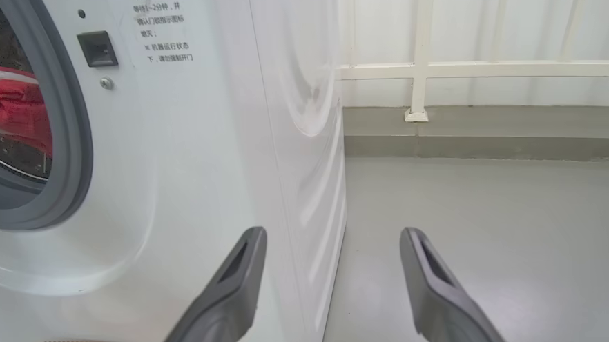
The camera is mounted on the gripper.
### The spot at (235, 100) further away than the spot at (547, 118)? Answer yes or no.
no

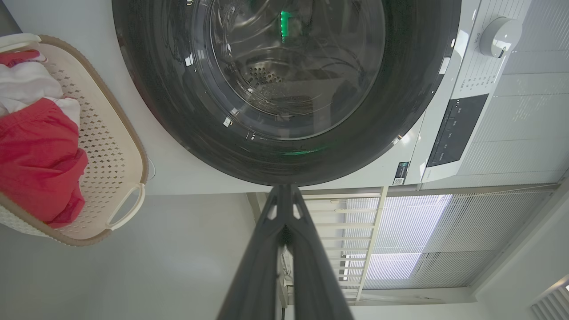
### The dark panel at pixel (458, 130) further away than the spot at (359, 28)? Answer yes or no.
yes

